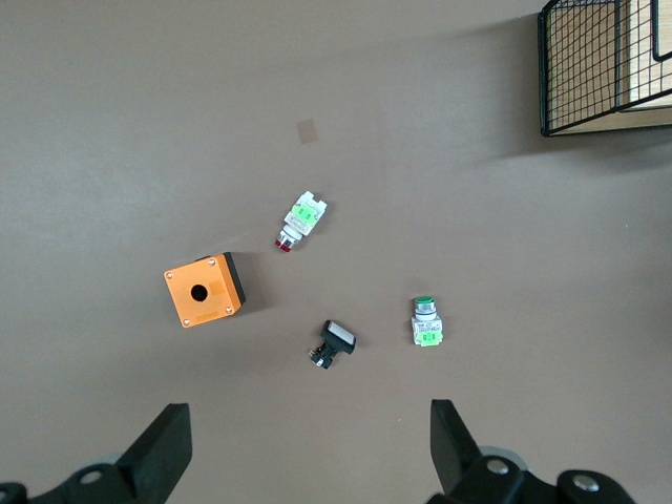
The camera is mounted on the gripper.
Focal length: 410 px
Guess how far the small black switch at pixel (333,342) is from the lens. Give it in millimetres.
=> 551 mm
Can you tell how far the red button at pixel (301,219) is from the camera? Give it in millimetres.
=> 533 mm
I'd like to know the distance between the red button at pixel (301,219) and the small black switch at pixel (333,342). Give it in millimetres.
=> 170 mm
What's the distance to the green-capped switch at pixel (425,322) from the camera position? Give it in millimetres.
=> 547 mm
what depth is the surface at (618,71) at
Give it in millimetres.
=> 387 mm
